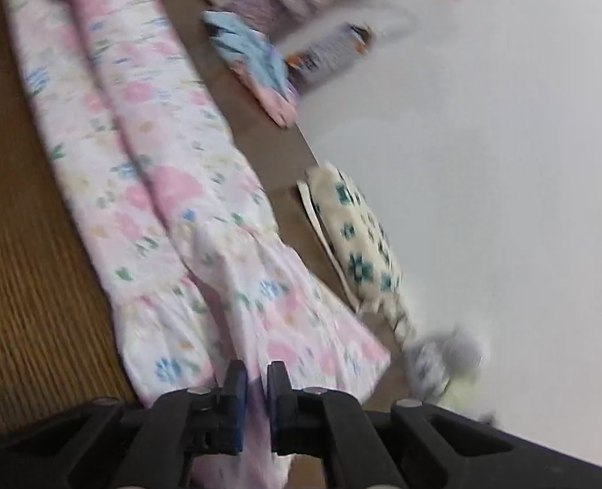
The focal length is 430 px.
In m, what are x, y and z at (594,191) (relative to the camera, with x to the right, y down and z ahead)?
(0.500, -0.095, 0.608)

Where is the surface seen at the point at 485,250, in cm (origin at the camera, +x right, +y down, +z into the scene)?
(30.4, 0.7, 66.6)

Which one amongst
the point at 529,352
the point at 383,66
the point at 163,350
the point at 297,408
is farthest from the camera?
the point at 383,66

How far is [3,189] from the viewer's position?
121 mm

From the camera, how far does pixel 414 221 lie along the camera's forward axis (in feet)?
2.30

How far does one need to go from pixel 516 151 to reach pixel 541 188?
0.242 ft

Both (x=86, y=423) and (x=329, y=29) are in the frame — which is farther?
(x=329, y=29)

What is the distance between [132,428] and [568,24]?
87.3 centimetres

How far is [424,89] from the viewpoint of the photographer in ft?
2.27

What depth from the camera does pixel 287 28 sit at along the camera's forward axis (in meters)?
0.74

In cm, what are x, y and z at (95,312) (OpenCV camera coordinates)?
(-7.2, 2.4, 13.9)

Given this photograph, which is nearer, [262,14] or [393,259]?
[393,259]

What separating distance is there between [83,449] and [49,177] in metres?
0.12

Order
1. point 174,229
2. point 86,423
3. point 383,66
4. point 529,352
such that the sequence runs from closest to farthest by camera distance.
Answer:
point 86,423, point 174,229, point 529,352, point 383,66

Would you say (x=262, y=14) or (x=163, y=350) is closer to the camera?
(x=163, y=350)

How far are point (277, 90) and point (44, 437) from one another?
0.56 metres

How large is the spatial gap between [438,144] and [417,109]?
7.1 cm

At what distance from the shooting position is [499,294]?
658mm

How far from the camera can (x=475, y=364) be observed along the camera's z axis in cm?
59.5

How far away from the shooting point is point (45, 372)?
0.353 feet

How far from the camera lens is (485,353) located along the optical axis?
1.979ft

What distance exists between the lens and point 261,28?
69.8 cm

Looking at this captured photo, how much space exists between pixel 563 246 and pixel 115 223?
2.271 feet
